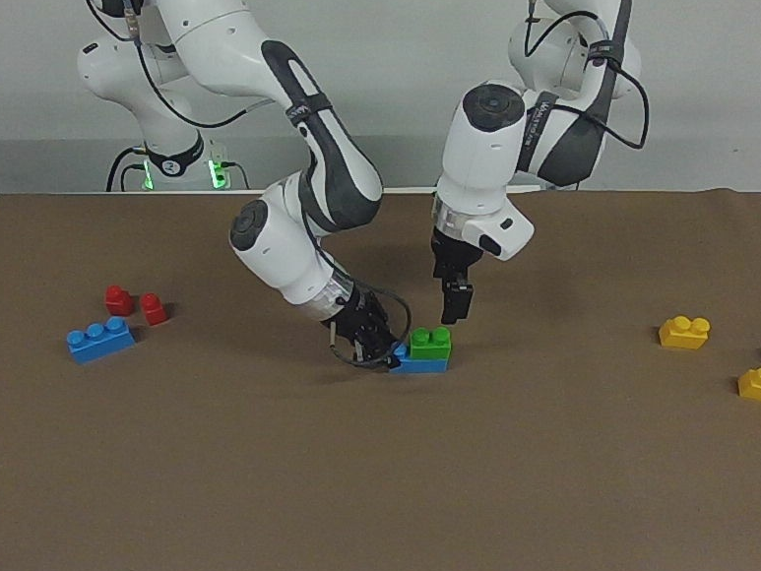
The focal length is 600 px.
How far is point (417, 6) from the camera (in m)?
1.574
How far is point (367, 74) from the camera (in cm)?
173.6
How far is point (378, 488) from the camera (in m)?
0.887
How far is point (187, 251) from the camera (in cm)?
114.3
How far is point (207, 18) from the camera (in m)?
0.743
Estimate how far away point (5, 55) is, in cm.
162.4
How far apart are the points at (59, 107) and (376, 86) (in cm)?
92.7
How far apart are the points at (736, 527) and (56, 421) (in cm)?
102.3
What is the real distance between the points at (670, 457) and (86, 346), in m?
0.933
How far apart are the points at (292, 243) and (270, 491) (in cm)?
37.2
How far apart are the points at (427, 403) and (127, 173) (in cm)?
93.5
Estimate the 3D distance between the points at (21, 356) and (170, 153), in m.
0.507
